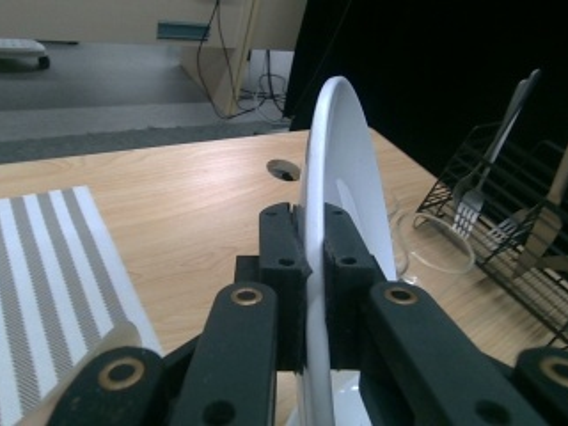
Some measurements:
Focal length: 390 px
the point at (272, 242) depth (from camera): 9 cm
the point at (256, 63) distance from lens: 221 cm
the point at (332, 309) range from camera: 8 cm
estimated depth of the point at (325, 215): 10 cm
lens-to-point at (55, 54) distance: 178 cm
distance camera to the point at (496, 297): 45 cm
